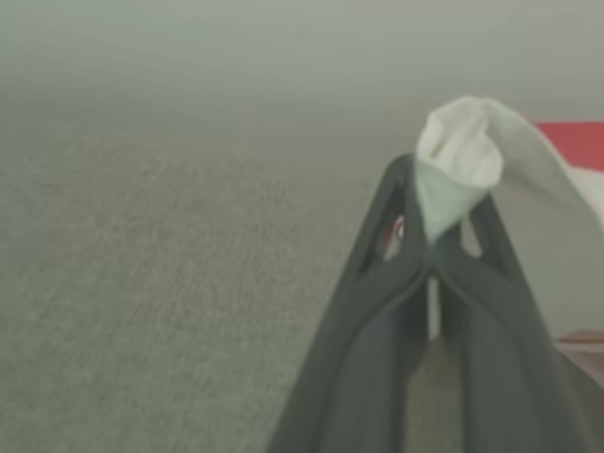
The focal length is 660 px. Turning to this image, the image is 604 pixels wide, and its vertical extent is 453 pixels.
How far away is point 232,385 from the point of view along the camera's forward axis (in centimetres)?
23.0

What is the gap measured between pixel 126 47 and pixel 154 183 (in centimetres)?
26.1

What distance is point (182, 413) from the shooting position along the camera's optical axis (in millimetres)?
223

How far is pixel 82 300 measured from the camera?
251 mm

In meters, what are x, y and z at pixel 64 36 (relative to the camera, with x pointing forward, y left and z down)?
(0.530, 0.176, -0.145)

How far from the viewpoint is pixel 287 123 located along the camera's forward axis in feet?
1.723

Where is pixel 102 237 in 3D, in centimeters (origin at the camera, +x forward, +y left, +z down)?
(27.2, 7.2, 0.3)

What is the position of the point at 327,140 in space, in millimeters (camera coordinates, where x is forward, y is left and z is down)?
(522, -19, -68)

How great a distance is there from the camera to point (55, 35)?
0.533m

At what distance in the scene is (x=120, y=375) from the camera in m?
0.230

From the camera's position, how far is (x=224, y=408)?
224 mm

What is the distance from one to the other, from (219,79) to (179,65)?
0.101 feet

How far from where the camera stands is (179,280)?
259mm

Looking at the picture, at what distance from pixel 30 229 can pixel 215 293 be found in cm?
7.4

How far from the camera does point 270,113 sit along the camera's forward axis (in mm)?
524

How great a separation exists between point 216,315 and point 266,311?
0.017m
